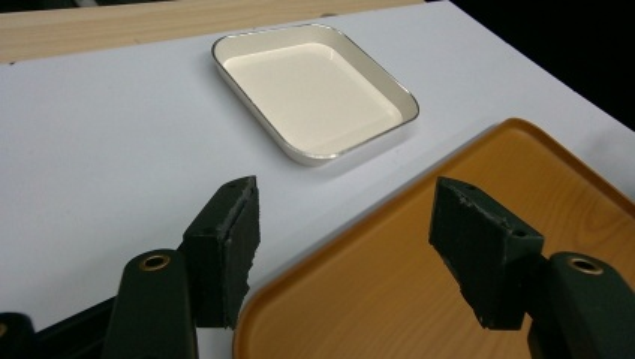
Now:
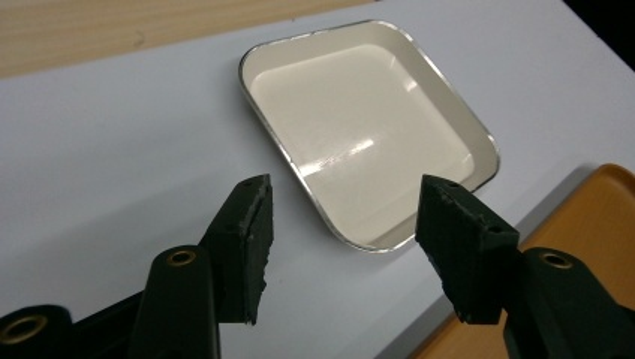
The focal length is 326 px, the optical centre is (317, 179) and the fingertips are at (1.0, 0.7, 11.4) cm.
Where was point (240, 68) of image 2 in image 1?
[213, 51]
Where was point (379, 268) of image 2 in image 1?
[333, 178]
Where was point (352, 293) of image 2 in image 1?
[312, 193]
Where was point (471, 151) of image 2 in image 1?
[398, 108]
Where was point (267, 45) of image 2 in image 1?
[232, 36]
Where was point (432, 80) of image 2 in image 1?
[363, 61]
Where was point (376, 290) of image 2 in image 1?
[331, 192]
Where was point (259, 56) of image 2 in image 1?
[227, 44]
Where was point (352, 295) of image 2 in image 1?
[312, 194]
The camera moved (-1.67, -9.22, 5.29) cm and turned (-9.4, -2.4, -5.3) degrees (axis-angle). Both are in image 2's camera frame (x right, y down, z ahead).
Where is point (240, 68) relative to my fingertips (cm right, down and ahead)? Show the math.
Same point in image 1: (213, 51)
Lens distortion: small
With the camera's turn undone = (213, 51) rotated by (9.4, 2.4, 5.3) degrees = (235, -23)
Disparity in y = -23 − 68 = -91 px
Pixels from centre = -23 − 179 = -202 px
Depth = (focal length × move down − pixels from centre × move ahead) ÷ disparity = (326 × (-9.22) − (-202) × 5.29) ÷ (-91) = (-3005.72 − (-1068.58)) ÷ (-91) = -1937.14 ÷ (-91) = 21.3 cm
Right of the camera = (x − centre x) × depth ÷ focal length = (240 − 317) × 21.3 ÷ 326 = -5.0 cm
Down from the camera = (y − centre y) × depth ÷ focal length = (68 − 179) × 21.3 ÷ 326 = -7.3 cm
Offset = (right, down, depth) − fingertips = (-5.0, -7.3, 21.3) − (1.0, 0.7, 11.4) = (-6.0, -8.0, 9.9) cm
Is that point where the fingertips would close? no
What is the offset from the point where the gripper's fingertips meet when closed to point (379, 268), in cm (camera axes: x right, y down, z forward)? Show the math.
Same point in image 1: (333, 178)
Lens distortion: small
With the camera's turn undone = (333, 178) rotated by (9.4, 2.4, 5.3) degrees = (350, 126)
Disparity in y = 126 − 268 = -142 px
Pixels from centre = 126 − 179 = -53 px
Depth = (focal length × move down − pixels from centre × move ahead) ÷ disparity = (326 × (-9.22) − (-53) × 5.29) ÷ (-142) = (-3005.72 − (-280.37)) ÷ (-142) = -2725.35 ÷ (-142) = 19.2 cm
Right of the camera = (x − centre x) × depth ÷ focal length = (379 − 317) × 19.2 ÷ 326 = 3.7 cm
Down from the camera = (y − centre y) × depth ÷ focal length = (268 − 179) × 19.2 ÷ 326 = 5.2 cm
Offset = (right, down, depth) − fingertips = (3.7, 5.2, 19.2) − (1.0, 0.7, 11.4) = (2.7, 4.5, 7.8) cm
Is that point where the fingertips would close? no
